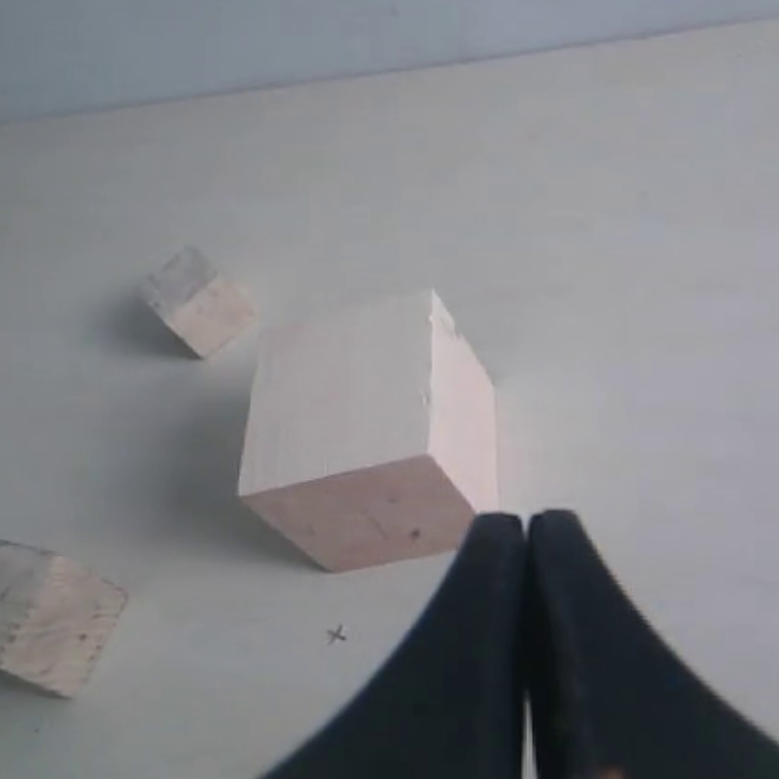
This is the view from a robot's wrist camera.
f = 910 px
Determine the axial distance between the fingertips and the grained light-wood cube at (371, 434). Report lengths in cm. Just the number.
20.5
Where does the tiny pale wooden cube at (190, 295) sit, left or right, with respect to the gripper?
left
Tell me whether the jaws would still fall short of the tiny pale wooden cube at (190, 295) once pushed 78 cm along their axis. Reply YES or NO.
NO
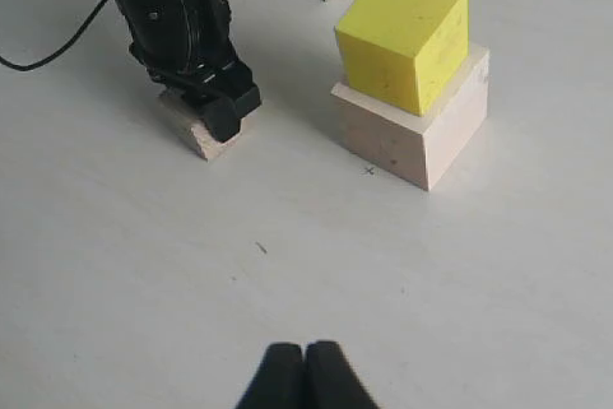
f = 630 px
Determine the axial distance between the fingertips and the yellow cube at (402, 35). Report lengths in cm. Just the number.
29.2
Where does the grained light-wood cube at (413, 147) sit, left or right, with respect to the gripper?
right
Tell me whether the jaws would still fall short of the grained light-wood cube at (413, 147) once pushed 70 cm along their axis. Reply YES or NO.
NO
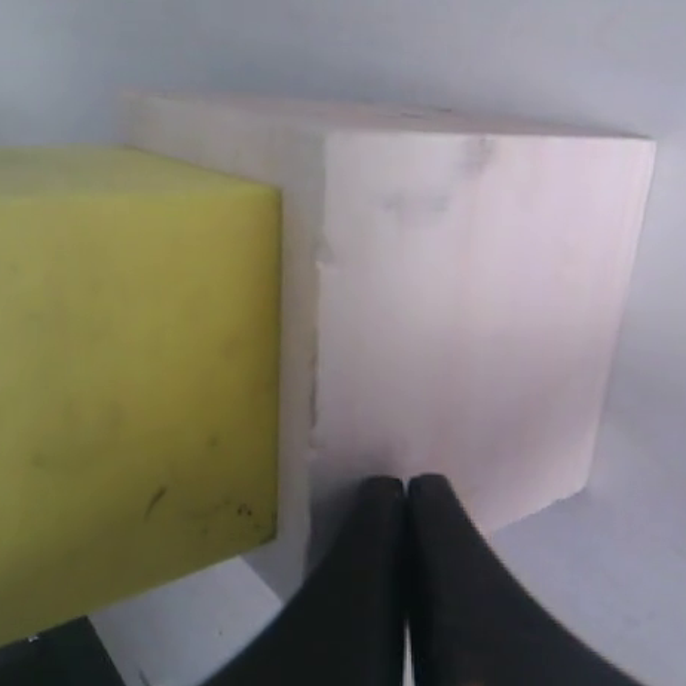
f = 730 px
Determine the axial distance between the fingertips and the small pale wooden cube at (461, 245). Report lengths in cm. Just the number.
1.8
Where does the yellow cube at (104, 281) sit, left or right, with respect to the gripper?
left
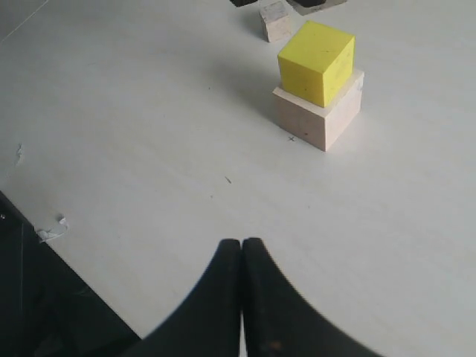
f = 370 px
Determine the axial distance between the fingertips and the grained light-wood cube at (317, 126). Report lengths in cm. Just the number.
33.8
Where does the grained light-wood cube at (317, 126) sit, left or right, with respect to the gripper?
right
